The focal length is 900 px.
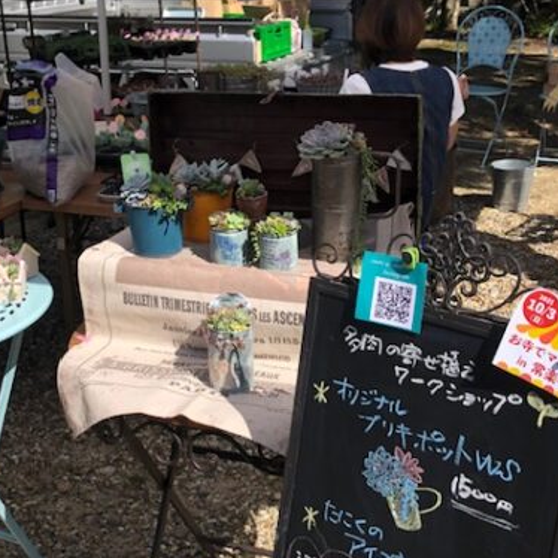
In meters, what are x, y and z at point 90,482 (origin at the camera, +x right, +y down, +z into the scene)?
(-0.63, 0.68, 2.98)

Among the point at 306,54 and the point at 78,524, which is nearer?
the point at 78,524

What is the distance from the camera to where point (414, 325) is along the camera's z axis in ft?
5.23

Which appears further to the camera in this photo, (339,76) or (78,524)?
(339,76)

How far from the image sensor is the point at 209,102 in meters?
2.47

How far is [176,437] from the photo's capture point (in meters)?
2.05

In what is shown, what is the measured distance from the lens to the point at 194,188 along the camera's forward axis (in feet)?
7.73

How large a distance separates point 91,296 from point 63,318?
1.79m

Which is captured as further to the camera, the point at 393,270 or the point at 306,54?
the point at 306,54

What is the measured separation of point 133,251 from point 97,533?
963mm

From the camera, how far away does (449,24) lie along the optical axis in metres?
12.3

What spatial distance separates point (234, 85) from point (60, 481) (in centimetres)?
165

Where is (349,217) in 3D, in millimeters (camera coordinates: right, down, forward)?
(170, -150, 2198)

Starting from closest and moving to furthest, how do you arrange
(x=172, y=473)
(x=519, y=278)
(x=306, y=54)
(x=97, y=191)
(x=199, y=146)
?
1. (x=519, y=278)
2. (x=172, y=473)
3. (x=199, y=146)
4. (x=97, y=191)
5. (x=306, y=54)

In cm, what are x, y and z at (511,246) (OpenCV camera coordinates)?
(128, -18, 511)

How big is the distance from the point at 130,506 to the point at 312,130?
54.8 inches

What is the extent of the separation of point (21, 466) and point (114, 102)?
1.58 m

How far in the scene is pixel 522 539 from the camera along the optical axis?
1535 mm

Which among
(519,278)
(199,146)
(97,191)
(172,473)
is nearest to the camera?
(519,278)

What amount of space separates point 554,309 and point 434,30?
1148 cm

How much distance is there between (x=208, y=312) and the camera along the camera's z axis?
2146mm

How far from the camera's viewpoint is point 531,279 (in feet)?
15.3

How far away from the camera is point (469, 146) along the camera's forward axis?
23.3 ft
